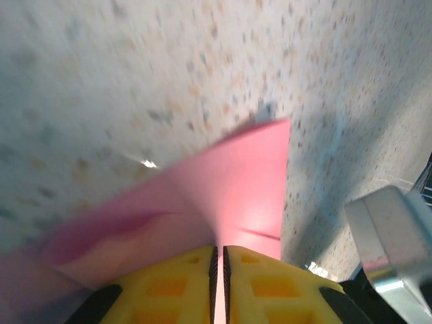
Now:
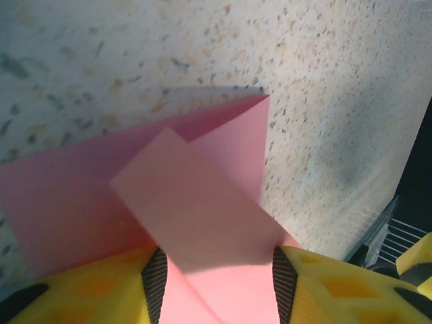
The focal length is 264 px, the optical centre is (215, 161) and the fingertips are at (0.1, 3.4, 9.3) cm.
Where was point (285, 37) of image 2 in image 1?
[293, 41]
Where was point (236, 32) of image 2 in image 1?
[229, 55]
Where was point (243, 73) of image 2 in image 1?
[244, 100]
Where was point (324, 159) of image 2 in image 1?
[348, 157]
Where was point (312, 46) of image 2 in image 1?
[328, 41]
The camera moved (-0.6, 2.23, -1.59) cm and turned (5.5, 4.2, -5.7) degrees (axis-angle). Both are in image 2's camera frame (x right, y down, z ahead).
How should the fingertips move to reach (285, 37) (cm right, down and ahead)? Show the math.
Same point in image 1: (293, 41)
Lens distortion: small
Without the rotation = (293, 41) rotated by (-5.5, -4.2, 5.7) degrees = (280, 79)
Shift in y = 79 − 37 = 42 px
Pixels from centre = 79 − 161 = -82 px
Depth = (focal length × move down − pixels from centre × move ahead) / shift = (264 × 2.23 − (-82) × (-1.59)) / 42 = (588.72 − 130.38) / 42 = 458.34 / 42 = 10.9 cm
Right of the camera = (x − centre x) × depth / focal length = (285 − 215) × 10.9 / 264 = 2.9 cm
Down from the camera = (y − centre y) × depth / focal length = (37 − 161) × 10.9 / 264 = -5.1 cm
From the fingertips = (right, down, depth) − fingertips = (2.9, -5.1, 10.9) − (0.1, 3.4, 9.3) = (2.8, -8.5, 1.6) cm
Between the fingers? no
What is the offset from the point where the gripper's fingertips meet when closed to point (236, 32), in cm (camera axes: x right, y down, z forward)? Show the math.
Same point in image 1: (229, 55)
Lens distortion: small
Without the rotation = (229, 55) rotated by (-5.5, -4.2, 5.7) degrees = (218, 84)
Shift in y = 84 − 32 = 52 px
Pixels from centre = 84 − 161 = -77 px
Depth = (focal length × move down − pixels from centre × move ahead) / shift = (264 × 2.23 − (-77) × (-1.59)) / 52 = (588.72 − 122.43) / 52 = 466.29 / 52 = 9.0 cm
Right of the camera = (x − centre x) × depth / focal length = (236 − 215) × 9.0 / 264 = 0.7 cm
Down from the camera = (y − centre y) × depth / focal length = (32 − 161) × 9.0 / 264 = -4.4 cm
From the fingertips = (right, down, depth) − fingertips = (0.7, -4.4, 9.0) − (0.1, 3.4, 9.3) = (0.6, -7.8, -0.3) cm
Between the fingers? no
